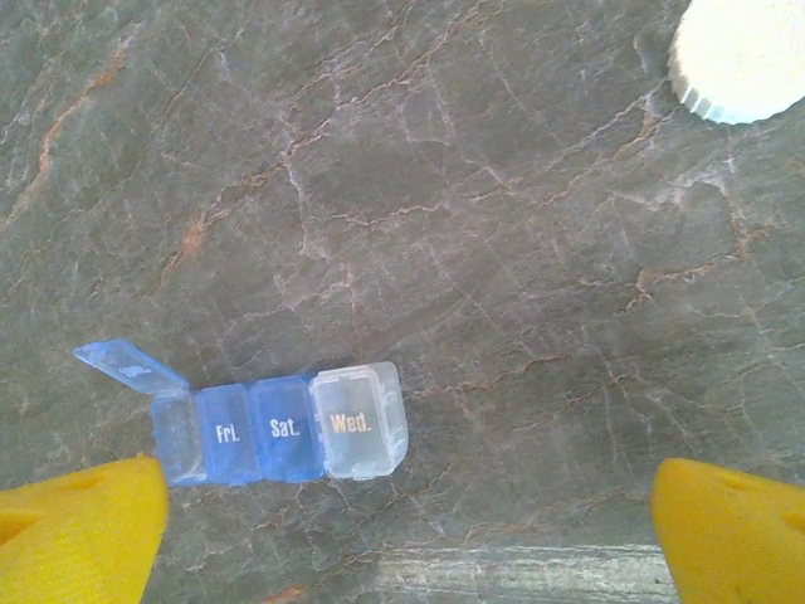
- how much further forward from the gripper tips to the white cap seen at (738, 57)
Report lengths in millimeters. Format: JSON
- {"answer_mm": 84}
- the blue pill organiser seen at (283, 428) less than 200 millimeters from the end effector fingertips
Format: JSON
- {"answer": true}
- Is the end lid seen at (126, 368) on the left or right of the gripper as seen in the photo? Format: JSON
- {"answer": "left"}
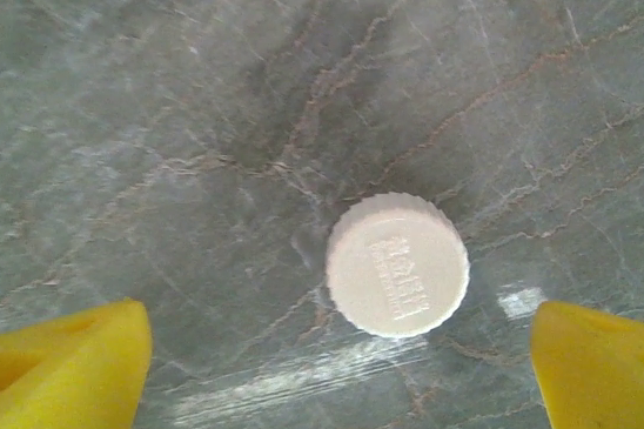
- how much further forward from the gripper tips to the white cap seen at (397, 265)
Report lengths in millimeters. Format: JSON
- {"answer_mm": 35}
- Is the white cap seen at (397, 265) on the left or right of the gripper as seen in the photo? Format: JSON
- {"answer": "right"}
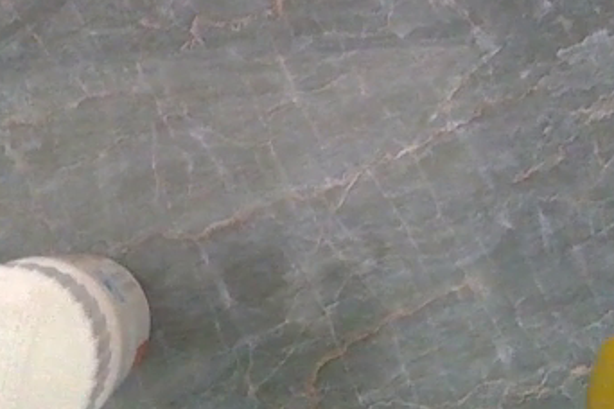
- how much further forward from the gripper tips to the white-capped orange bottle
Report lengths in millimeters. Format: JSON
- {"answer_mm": 41}
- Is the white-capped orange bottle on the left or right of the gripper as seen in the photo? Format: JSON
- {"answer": "left"}
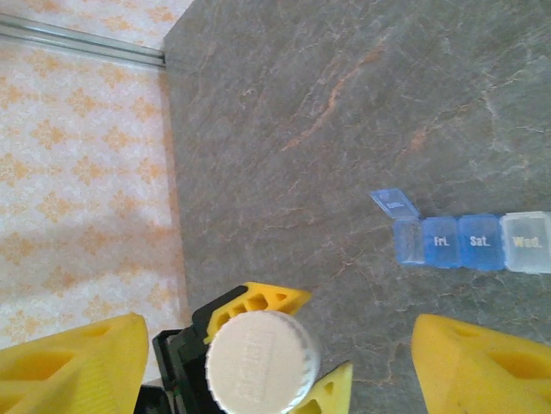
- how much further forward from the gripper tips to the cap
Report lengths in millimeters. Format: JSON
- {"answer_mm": 21}
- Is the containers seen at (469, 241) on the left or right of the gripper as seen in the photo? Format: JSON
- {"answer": "right"}
